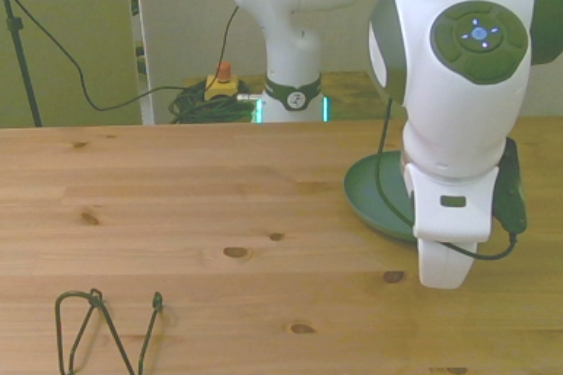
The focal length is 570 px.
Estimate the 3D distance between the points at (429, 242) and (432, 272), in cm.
3.5
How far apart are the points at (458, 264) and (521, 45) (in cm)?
20.9
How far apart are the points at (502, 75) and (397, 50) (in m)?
0.097
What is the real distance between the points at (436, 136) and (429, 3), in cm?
10.8
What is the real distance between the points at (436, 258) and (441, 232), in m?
0.035
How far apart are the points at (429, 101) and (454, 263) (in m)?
0.168
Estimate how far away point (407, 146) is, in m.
0.519
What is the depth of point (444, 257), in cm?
52.1
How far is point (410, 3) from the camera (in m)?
0.485
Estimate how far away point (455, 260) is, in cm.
52.0
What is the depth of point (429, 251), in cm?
52.3
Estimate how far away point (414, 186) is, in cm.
52.0
